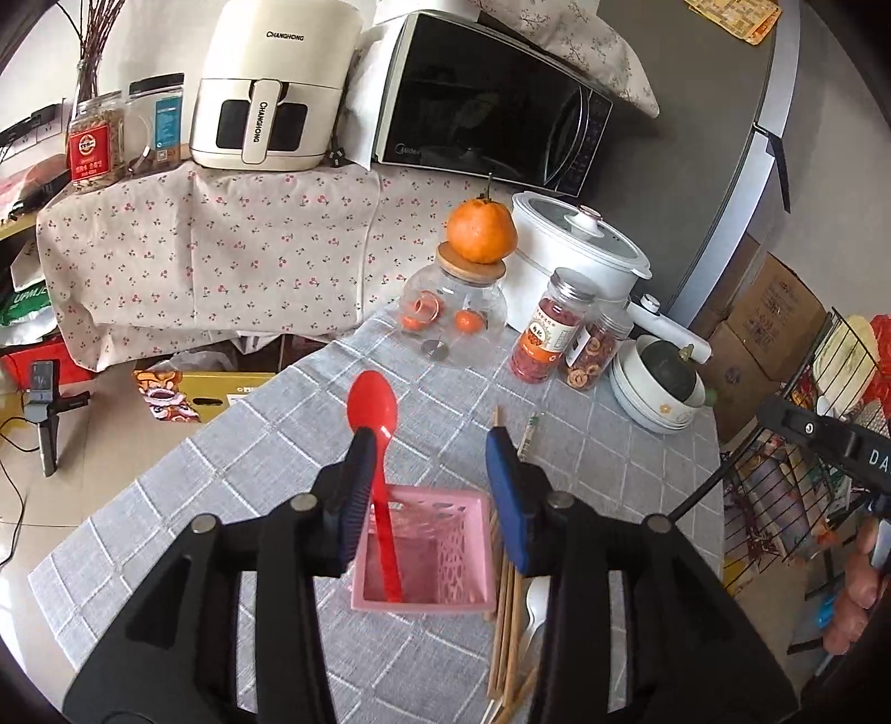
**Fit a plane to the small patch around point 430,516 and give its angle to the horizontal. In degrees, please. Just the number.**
89

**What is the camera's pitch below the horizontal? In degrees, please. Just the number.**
42

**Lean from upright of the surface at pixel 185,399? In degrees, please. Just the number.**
0

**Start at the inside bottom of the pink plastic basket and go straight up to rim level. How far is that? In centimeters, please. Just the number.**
9.5

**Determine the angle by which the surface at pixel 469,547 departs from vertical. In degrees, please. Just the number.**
1

